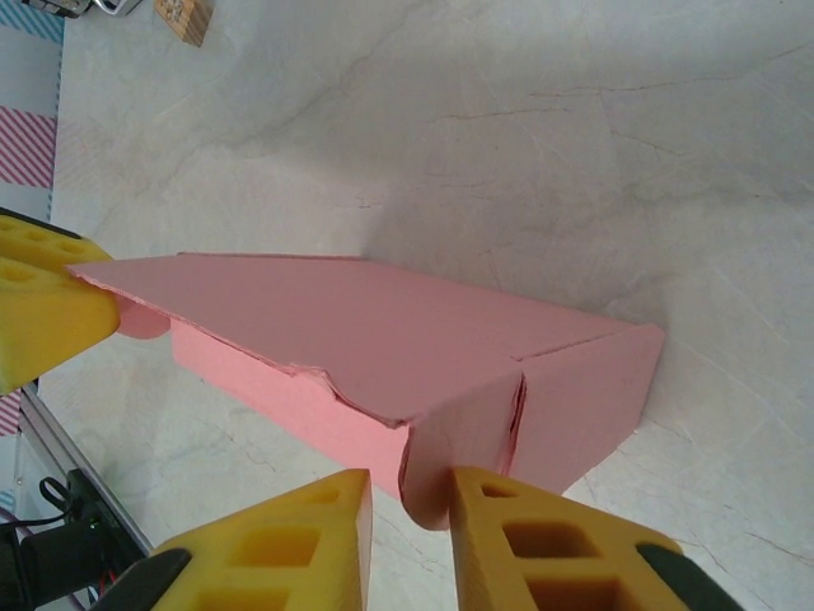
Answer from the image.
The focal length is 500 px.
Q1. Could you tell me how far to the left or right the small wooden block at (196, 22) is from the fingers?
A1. left by 15.2 cm

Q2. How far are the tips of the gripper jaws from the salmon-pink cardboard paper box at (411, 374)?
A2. 2.2 cm

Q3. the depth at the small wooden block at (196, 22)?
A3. 35.9 cm

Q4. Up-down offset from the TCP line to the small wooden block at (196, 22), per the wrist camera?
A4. up by 9.9 cm

